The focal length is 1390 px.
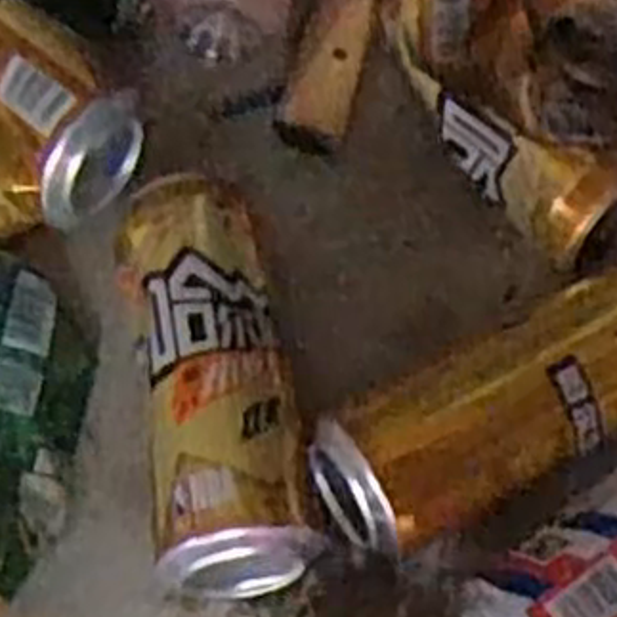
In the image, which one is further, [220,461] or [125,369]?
[125,369]

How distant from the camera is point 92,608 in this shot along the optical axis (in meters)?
0.551

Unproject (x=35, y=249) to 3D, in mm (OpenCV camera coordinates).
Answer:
(-119, -26, 605)

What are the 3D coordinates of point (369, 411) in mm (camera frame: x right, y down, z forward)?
(23, 39, 530)

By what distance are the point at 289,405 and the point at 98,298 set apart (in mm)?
123

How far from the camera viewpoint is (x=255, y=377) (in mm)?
528

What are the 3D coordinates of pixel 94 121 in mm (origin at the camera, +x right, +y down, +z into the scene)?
(-87, -76, 563)

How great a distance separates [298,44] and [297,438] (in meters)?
0.219

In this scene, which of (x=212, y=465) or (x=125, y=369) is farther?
(x=125, y=369)

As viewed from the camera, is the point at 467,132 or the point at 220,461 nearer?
the point at 220,461

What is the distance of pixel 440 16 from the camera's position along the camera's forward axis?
63.8 cm

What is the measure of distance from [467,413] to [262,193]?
15.6 cm

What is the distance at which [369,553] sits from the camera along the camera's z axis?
53.0 cm

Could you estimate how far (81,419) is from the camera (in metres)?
0.581

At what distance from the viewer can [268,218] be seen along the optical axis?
0.618 meters

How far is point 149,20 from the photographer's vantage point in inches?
25.39

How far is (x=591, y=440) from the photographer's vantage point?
1.755 feet

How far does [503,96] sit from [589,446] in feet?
0.668

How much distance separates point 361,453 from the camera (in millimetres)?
521

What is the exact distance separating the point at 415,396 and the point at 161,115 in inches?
8.01

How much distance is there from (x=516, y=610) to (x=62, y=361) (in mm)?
215
